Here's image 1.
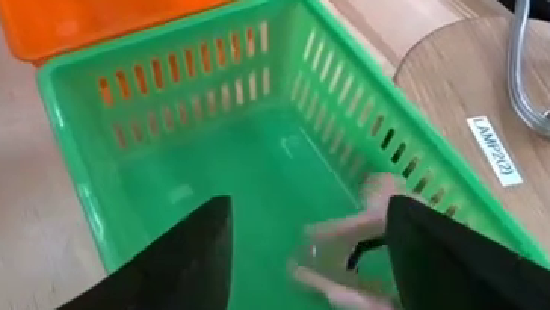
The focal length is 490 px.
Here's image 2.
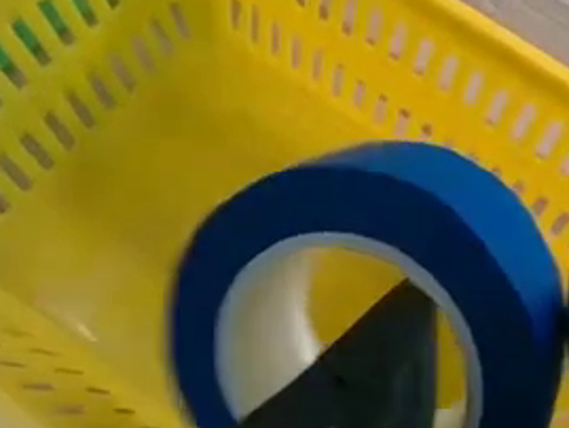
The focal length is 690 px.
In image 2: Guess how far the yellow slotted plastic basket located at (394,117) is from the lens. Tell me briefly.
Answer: Roughly 7.1 inches from the viewpoint.
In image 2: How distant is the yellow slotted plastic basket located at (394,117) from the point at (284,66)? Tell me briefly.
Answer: They're about 1.4 inches apart.
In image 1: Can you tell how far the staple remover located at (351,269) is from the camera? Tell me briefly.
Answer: Somewhere near 7.4 inches.
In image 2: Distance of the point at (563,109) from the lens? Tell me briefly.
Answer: Around 5.5 inches.
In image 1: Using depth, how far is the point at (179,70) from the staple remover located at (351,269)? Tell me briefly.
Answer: Looks like 4.1 inches.
